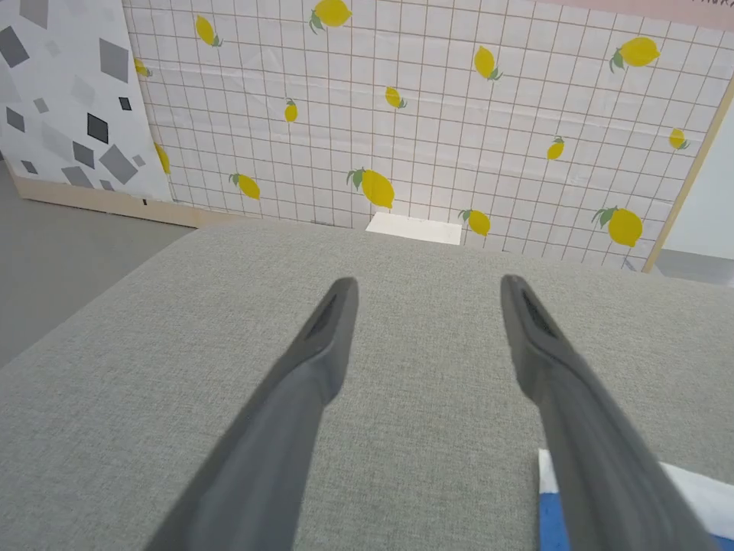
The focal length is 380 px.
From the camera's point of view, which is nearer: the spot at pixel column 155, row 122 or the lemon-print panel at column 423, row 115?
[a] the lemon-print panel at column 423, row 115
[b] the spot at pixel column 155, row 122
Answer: [a]
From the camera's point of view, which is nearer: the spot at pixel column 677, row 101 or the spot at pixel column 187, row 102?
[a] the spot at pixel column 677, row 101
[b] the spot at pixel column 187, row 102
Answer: [a]
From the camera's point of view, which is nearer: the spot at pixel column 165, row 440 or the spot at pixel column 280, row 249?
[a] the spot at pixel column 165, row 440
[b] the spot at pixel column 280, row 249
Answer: [a]
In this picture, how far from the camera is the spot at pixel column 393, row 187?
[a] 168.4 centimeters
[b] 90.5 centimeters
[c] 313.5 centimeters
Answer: [b]
